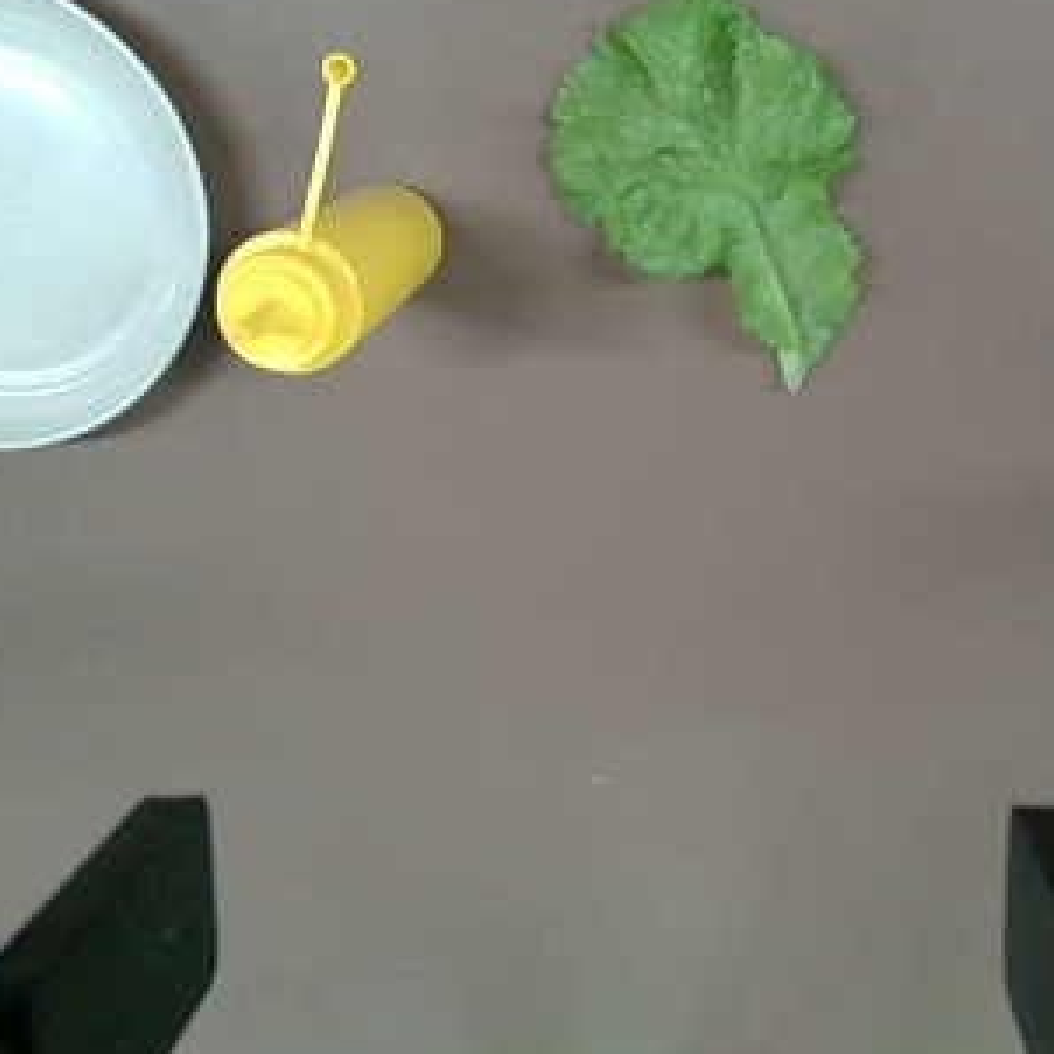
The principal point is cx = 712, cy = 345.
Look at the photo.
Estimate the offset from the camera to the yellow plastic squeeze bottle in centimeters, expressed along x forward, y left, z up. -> (42.6, 12.9, 1.8)
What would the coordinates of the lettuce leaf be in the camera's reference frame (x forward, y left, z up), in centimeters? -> (55.1, 0.6, 8.7)
